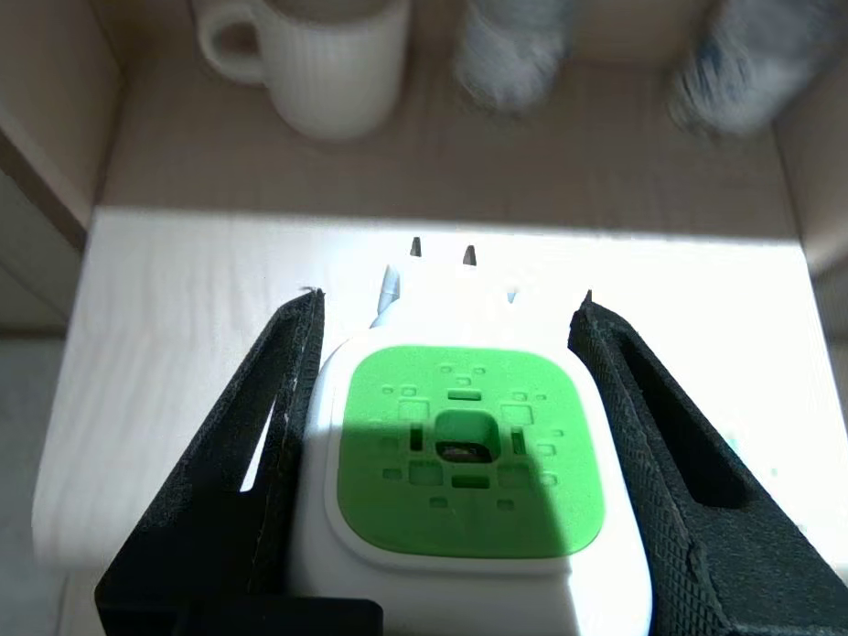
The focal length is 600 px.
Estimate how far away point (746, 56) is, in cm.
36.0
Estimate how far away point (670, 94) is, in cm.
43.0
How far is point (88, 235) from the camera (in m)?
0.37
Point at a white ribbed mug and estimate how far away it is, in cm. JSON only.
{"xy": [326, 62], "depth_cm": 34.5}
